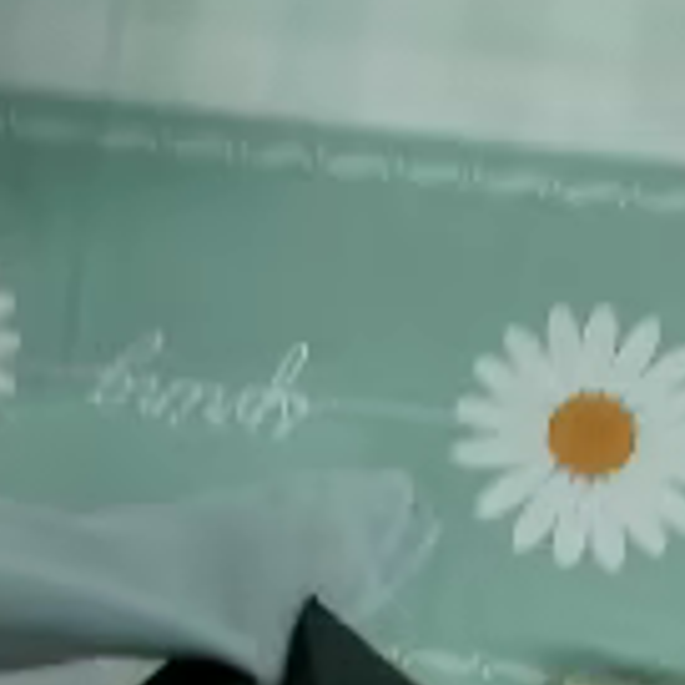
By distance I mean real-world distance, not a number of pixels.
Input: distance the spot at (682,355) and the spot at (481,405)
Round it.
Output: 9 centimetres
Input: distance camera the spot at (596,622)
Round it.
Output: 51 centimetres
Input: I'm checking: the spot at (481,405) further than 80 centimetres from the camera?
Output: No
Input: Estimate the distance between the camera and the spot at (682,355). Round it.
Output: 52 centimetres
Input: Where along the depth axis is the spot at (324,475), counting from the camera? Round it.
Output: 51 centimetres
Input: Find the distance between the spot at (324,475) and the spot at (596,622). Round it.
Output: 13 centimetres
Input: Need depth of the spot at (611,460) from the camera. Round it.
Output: 51 centimetres
